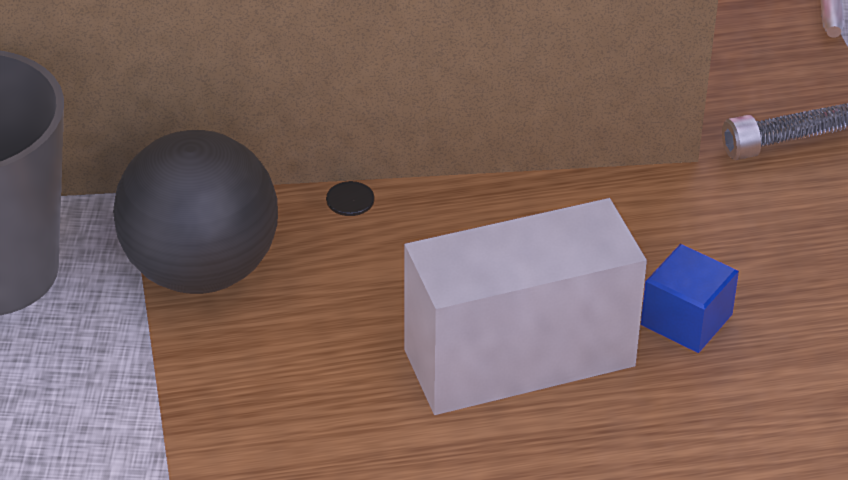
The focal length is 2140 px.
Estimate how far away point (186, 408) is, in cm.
83.7
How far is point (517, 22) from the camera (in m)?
0.89
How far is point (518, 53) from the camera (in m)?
0.90
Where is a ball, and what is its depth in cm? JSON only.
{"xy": [195, 211], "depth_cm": 83.8}
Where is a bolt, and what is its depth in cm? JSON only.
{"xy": [779, 129], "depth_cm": 94.3}
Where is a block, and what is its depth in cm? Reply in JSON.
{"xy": [522, 305], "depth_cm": 81.0}
